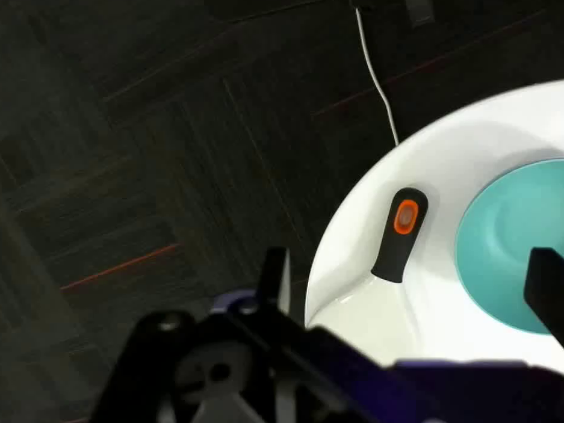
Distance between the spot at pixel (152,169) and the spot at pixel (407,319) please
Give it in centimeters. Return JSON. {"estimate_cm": 109.2}
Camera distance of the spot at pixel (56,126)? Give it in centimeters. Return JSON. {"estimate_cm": 147.9}
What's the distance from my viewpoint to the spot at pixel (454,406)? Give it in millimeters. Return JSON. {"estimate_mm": 79}
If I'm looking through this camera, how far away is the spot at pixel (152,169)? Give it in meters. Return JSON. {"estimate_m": 1.409}
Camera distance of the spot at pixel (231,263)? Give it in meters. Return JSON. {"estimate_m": 1.426}
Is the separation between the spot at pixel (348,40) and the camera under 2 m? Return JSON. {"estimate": true}
